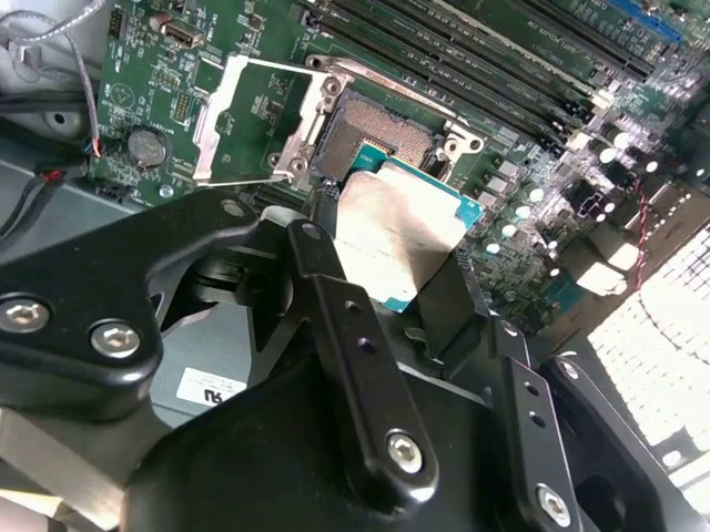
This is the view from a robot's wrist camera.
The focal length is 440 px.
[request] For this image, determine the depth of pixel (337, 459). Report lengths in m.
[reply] 0.066 m.
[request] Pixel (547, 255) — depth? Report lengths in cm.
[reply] 27.9 cm.
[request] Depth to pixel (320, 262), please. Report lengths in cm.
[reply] 10.4 cm.
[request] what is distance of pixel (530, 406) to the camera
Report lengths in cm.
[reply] 9.1 cm.
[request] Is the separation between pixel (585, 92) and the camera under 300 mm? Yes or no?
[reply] Yes.
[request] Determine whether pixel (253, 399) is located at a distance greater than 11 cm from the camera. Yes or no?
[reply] No.
